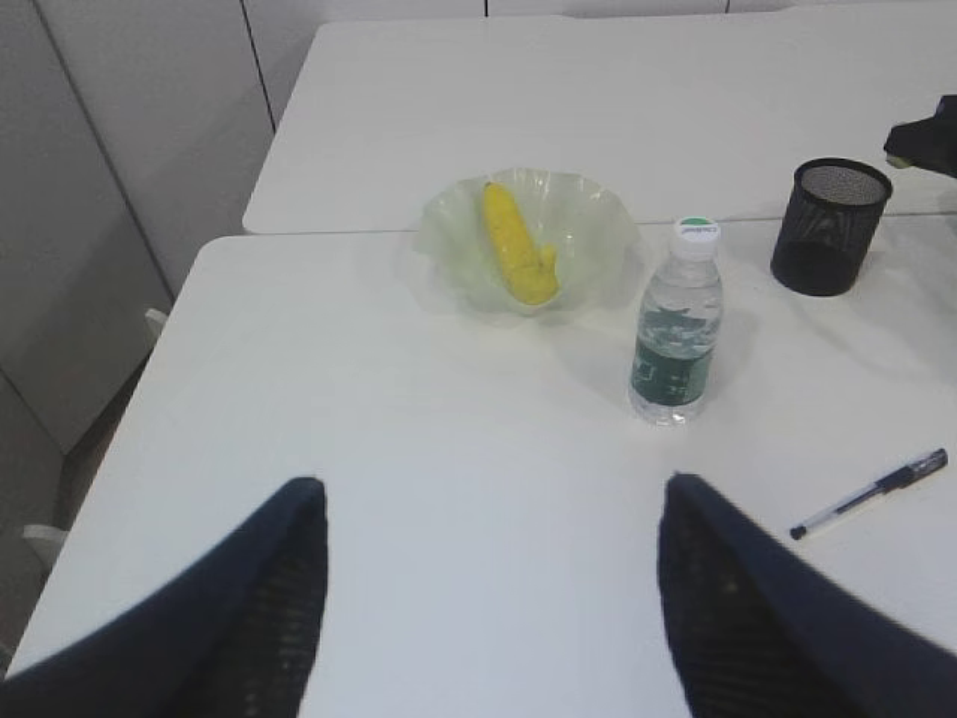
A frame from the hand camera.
The Euclidean distance from the gripper fingertips to the bottle is 0.437 m.
